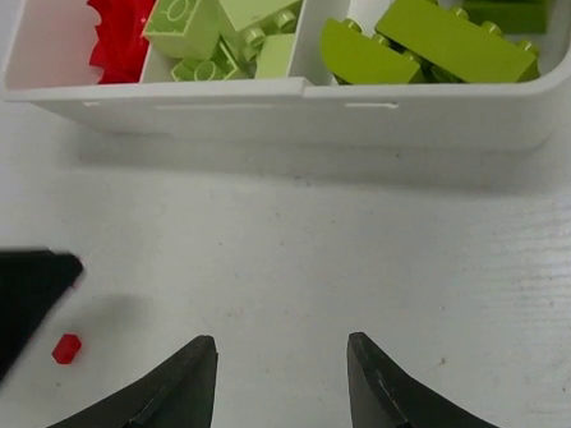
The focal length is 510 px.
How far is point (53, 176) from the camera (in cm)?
34.1
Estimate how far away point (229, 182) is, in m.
0.27
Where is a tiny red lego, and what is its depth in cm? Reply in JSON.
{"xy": [67, 348], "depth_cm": 29.7}
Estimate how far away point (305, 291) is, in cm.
23.8
